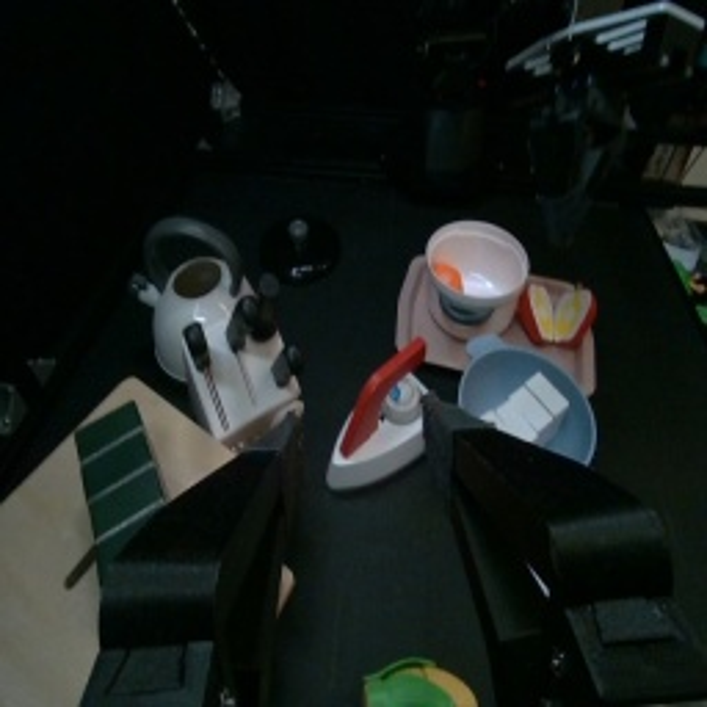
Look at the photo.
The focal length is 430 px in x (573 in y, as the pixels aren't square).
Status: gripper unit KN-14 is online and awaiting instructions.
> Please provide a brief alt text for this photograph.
A robot gripper is positioned above a dark surface holding assorted toy kitchen and household items.
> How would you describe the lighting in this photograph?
The lighting is dim, leaving much of the background in deep shadow.
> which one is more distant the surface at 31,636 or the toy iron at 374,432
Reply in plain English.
The toy iron at 374,432.
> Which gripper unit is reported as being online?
KN-14
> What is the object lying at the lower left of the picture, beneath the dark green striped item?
It is a light-coloured wooden board.
